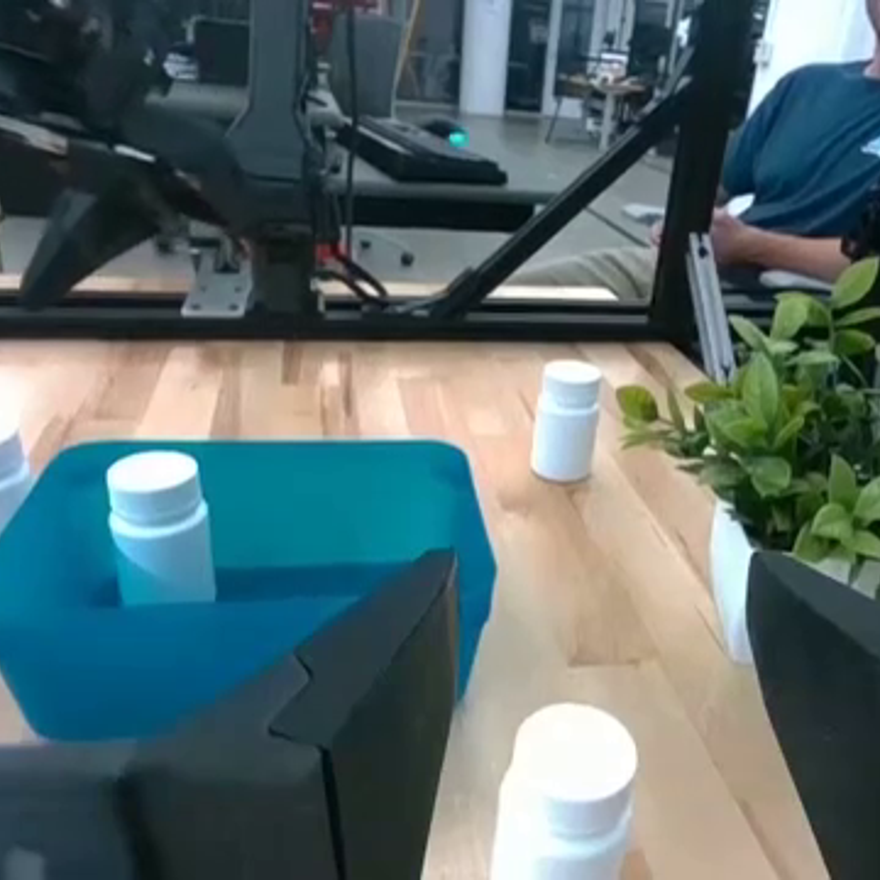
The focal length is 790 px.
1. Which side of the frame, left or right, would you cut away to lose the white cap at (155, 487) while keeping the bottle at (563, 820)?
left
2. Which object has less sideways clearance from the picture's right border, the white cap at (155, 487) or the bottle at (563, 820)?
the bottle
